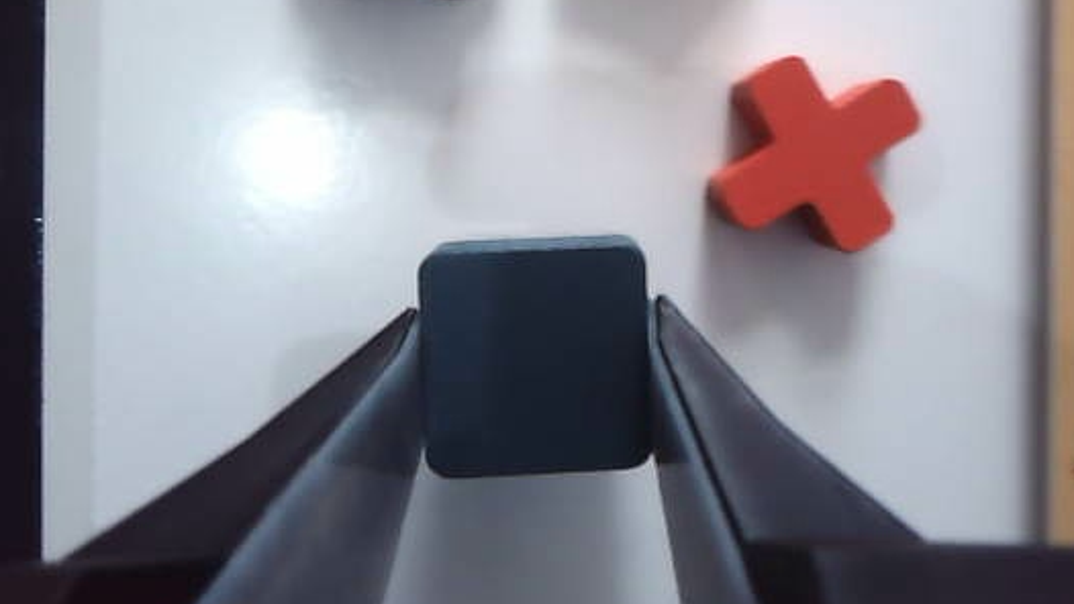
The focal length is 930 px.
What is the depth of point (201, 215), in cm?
15.4
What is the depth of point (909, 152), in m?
0.167
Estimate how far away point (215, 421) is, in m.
0.155
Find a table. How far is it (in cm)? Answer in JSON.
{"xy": [542, 109], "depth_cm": 16.0}
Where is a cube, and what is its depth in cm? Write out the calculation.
Location: (535, 356)
Endpoints: (532, 240), (538, 475)
Size in the image = sqrt((538 - 532)**2 + (475 - 240)**2) = 235 px
Physical size ~ 2.8 cm
Depth = focal length * physical size / size in the image = 930 * 2.8 / 235 = 11.1 cm
